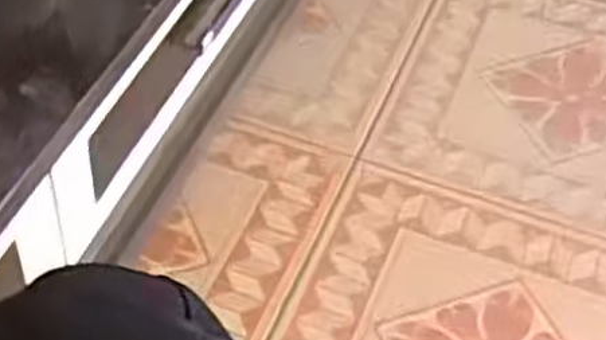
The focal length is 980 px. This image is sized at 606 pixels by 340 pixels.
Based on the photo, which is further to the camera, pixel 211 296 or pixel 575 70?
pixel 575 70

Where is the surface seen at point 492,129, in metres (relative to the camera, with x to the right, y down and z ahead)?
(0.227, -0.050, 1.231)

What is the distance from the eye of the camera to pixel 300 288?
102.9 centimetres

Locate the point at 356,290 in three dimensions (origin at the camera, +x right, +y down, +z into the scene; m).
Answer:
(0.054, 0.125, 1.037)

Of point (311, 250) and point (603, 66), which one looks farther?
point (603, 66)

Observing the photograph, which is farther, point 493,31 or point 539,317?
point 493,31

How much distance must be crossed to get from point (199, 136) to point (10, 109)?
1.595ft

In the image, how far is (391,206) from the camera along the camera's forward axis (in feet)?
3.672

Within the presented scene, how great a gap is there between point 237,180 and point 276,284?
152 millimetres

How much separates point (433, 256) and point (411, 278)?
4.2 centimetres

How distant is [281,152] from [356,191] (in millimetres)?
106

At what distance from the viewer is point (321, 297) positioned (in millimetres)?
1026

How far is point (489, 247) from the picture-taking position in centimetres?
109.3

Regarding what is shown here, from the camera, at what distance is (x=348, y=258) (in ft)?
3.476

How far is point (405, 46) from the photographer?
1372 millimetres

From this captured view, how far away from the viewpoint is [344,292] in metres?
1.035

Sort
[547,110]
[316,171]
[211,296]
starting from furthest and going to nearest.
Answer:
[547,110] → [316,171] → [211,296]

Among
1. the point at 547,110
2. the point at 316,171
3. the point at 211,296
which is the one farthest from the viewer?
the point at 547,110

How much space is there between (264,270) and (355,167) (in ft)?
0.613

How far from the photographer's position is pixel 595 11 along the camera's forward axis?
1421 mm

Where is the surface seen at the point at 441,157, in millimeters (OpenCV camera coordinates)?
(162, -15, 1193)

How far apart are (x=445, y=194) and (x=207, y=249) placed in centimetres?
28.3

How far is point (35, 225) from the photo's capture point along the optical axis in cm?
74.5
